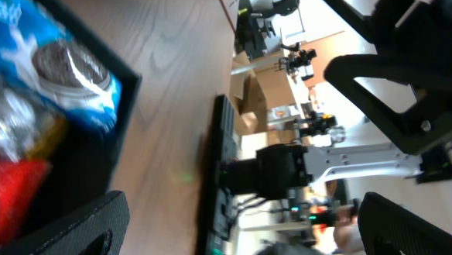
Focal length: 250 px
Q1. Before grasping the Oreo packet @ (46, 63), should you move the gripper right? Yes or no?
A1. No.

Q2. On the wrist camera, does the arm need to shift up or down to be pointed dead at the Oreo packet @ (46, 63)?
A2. Up.

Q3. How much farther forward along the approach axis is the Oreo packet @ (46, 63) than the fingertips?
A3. Approx. 6.5 cm.

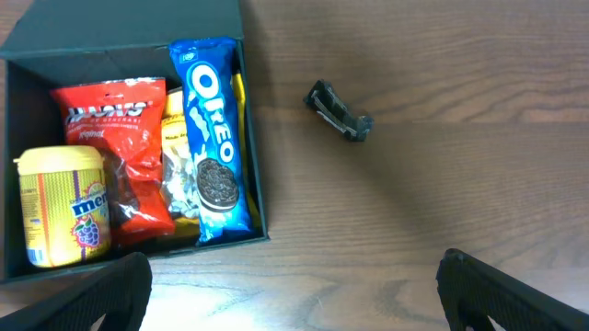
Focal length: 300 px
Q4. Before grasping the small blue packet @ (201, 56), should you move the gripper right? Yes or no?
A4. No.

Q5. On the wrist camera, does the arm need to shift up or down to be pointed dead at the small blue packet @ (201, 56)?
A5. Up.

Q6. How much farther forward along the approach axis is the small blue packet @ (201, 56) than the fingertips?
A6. Approx. 19.5 cm.

